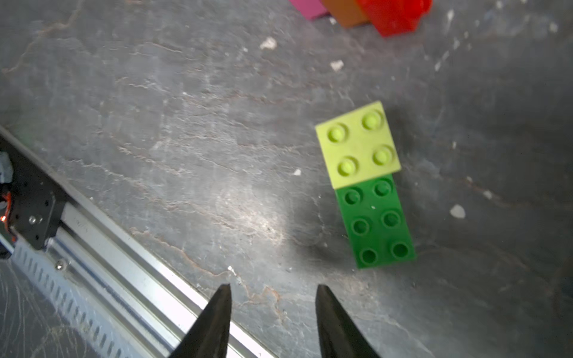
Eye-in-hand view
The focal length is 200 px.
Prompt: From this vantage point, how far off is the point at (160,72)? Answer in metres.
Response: about 0.175 metres

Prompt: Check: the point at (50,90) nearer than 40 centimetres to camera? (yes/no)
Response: yes

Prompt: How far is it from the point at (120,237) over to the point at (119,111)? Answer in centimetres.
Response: about 11.3 centimetres

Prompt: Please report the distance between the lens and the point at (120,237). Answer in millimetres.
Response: about 195 millimetres

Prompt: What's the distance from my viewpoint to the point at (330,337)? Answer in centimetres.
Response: about 6.8 centimetres

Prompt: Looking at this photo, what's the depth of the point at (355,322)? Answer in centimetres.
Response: about 13.8 centimetres

